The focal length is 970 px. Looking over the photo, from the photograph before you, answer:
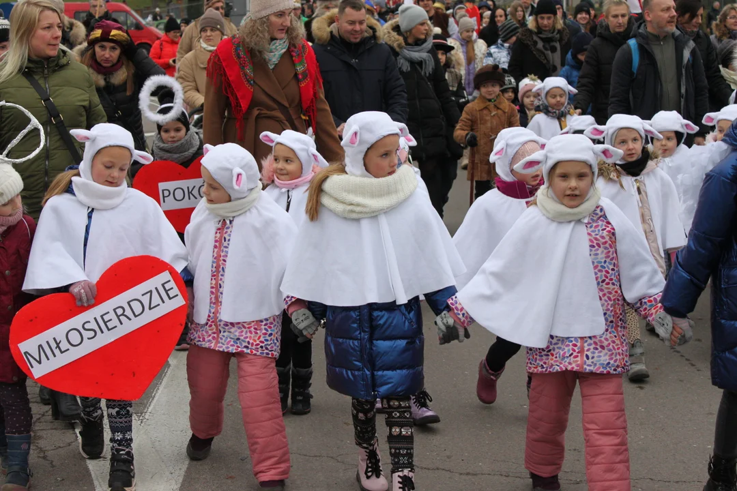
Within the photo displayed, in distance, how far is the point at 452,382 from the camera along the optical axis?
6168 mm

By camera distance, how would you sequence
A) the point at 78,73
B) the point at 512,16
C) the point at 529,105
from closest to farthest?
1. the point at 78,73
2. the point at 529,105
3. the point at 512,16

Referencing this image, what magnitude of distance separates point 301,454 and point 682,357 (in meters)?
2.93

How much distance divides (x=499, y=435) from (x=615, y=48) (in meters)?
5.30

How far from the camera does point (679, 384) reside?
6055 millimetres

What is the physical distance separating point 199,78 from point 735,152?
20.2ft

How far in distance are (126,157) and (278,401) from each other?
1.42m

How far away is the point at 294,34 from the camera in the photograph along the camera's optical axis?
654cm

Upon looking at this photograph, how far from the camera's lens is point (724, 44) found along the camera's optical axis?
11.7m

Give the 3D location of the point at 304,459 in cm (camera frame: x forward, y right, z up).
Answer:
(503, -33, -111)

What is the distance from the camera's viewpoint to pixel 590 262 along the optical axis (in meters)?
4.25

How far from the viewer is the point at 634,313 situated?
6.09 meters

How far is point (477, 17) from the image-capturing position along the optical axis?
19688 millimetres

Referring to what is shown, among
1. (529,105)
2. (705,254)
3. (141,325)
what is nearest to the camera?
(705,254)

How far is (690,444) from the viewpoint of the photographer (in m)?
5.08

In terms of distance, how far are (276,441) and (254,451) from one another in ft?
0.39

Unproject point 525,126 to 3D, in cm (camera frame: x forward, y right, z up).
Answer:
(1079, 174, 132)

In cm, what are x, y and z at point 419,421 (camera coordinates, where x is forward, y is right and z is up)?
(540, 28, -98)

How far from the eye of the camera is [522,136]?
5625 mm

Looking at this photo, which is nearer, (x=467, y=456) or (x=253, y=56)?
(x=467, y=456)

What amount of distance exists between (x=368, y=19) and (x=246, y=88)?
1963mm

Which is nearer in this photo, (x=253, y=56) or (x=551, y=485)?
(x=551, y=485)

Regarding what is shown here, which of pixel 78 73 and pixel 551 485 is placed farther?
pixel 78 73
